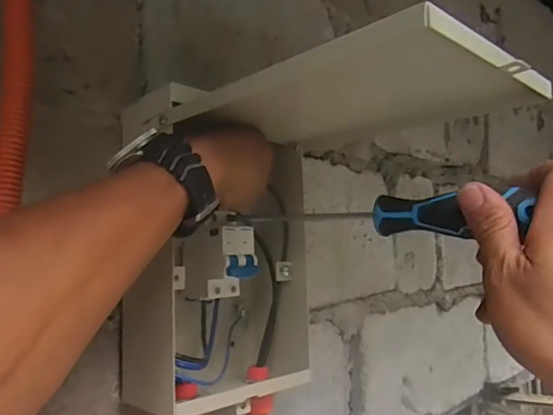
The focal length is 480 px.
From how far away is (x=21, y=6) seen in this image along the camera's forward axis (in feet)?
1.178

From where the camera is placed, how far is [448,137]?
0.856 metres

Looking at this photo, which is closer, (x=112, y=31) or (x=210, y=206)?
(x=210, y=206)

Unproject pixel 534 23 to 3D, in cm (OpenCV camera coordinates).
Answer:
(66.1, -47.2, 124.5)

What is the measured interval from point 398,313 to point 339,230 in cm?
19.0

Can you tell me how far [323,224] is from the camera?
60.4 cm

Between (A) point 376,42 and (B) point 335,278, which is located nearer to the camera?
(A) point 376,42

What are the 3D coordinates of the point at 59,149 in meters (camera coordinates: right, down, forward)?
(-0.172, -0.046, 0.377)

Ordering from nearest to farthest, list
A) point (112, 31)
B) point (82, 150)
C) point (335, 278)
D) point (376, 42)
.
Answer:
1. point (376, 42)
2. point (82, 150)
3. point (112, 31)
4. point (335, 278)

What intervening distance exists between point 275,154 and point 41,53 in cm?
21.2

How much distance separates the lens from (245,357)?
0.485 m

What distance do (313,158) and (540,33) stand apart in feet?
3.340

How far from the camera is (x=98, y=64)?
0.423 meters

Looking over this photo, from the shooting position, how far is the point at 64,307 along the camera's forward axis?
0.730 ft

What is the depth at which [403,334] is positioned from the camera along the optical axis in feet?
2.395

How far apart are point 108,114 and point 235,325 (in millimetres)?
239

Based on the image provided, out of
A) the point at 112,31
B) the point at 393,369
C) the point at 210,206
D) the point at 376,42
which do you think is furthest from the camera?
the point at 393,369

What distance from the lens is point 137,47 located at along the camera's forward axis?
0.453 metres

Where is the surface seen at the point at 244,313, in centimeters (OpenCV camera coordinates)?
(-3.3, 10.8, 48.3)

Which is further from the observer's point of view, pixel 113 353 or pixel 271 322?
pixel 271 322

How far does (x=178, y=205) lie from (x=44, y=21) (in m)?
0.217

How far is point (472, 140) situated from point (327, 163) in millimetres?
420

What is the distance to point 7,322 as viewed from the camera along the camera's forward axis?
19.6cm
